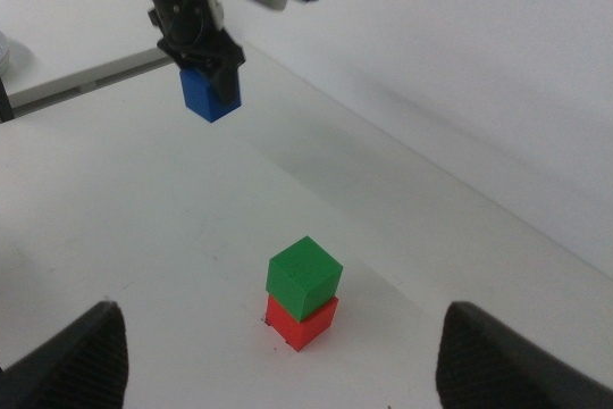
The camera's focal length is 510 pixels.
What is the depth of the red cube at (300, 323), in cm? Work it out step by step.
True span: about 6.8 cm
Opposite edges: (265, 322), (330, 324)
Span in the image = sqrt((330 - 265)^2 + (324 - 322)^2) = 65 px
Distance = focal length * true span / span in the image = 510 * 6.8 / 65 = 53.4 cm
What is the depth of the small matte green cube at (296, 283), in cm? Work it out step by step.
True span: about 6.5 cm
Opposite edges: (278, 301), (326, 254)
Span in the image = sqrt((326 - 278)^2 + (301 - 254)^2) = 67 px
Distance = focal length * true span / span in the image = 510 * 6.5 / 67 = 49.5 cm
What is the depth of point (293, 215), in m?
0.658
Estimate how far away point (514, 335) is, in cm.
9.9
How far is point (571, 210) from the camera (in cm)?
62.1
